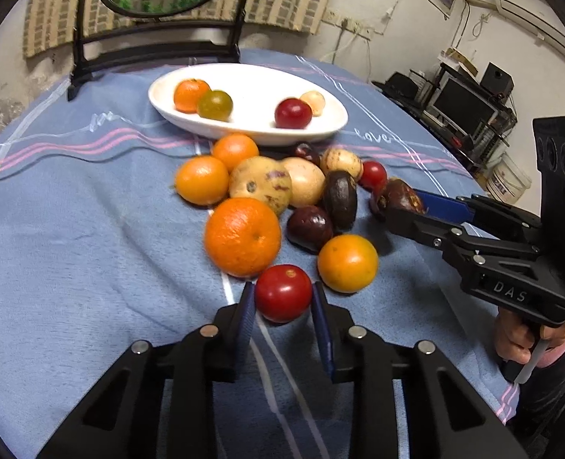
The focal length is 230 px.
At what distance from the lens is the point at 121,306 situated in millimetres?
100

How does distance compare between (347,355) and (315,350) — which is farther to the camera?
(315,350)

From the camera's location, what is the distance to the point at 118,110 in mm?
209

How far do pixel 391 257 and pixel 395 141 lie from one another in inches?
9.71

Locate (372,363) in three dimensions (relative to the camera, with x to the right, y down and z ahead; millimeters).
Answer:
(27, 40, 58)

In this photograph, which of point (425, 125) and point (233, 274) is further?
point (425, 125)

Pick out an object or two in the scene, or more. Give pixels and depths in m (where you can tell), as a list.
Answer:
- white dish [331, 121]
- red tomato [283, 293]: 0.107 m

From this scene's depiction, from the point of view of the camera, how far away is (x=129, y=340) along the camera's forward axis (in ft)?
0.298

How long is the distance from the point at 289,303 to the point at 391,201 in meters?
0.095

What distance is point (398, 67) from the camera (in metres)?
1.111

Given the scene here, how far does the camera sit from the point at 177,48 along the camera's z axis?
32.9 cm

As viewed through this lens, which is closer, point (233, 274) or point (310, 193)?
point (233, 274)

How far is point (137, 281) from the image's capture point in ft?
0.360

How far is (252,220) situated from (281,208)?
3.8 centimetres

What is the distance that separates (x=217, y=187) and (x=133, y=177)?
7.9 centimetres

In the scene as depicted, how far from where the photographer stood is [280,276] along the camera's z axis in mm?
112

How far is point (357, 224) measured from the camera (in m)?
0.193

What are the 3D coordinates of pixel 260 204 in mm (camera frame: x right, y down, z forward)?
(-12, -14, 125)
